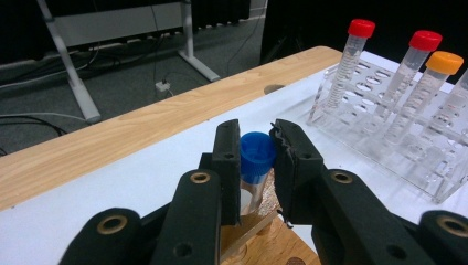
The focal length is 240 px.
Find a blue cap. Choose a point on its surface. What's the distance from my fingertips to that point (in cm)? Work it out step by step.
Where the fingertips would meet: pixel (254, 148), depth ≈ 11.4 cm
Blue cap: pixel (257, 145), depth ≈ 9.3 cm
Ahead = object depth − fingertip depth = 9.3 − 11.4 = -2.1 cm
Right of the fingertips ≈ 0.0 cm
Down from the fingertips ≈ -0.3 cm
Distance = √(ahead² + right² + down²) = √((-2.1)² + 0.0² + (-0.3)²) = 2.1 cm
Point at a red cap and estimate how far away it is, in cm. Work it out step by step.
Location: (361, 27)
Edges: (350, 25), (372, 30)
Span in the image = √((372 − 350)² + (30 − 25)²) = 23 px
Real span ≈ 2.0 cm
Depth = focal length × real span ÷ span in the image = 240 × 2.0 ÷ 23 = 20.9 cm
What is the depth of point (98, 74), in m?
1.54
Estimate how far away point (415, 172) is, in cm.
24.1
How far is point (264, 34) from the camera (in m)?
1.40
